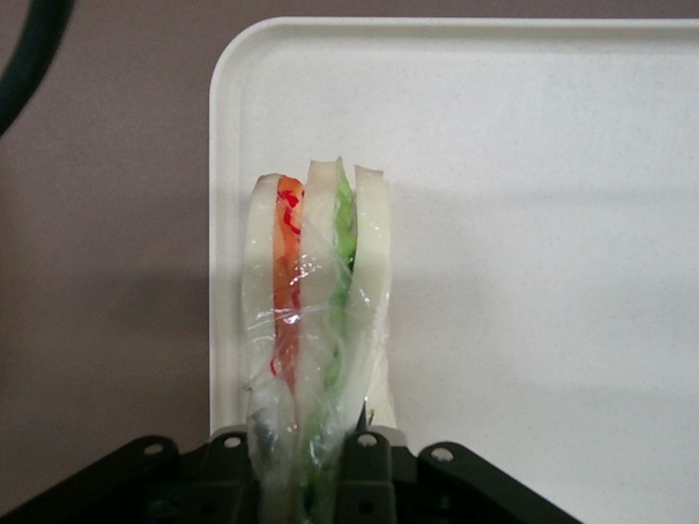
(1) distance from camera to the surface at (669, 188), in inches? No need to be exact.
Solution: 8
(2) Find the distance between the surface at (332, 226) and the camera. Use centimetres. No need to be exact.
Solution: 15
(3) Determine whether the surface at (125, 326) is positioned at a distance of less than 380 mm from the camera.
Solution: yes
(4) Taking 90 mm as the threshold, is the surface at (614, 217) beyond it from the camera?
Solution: yes
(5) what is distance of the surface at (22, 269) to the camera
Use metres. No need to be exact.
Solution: 0.24
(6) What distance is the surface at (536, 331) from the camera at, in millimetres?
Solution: 207
